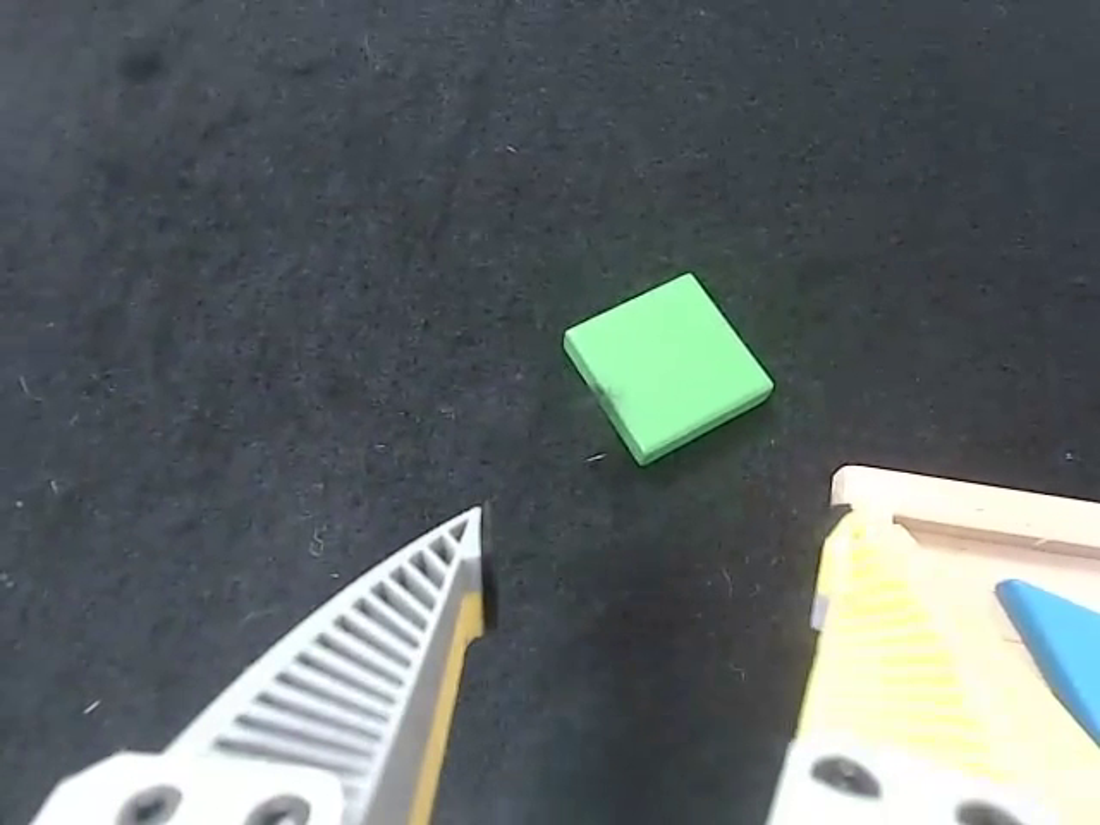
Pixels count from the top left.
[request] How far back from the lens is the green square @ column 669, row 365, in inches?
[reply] About 6.8 in.
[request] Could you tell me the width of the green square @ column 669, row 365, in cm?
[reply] About 3.5 cm.
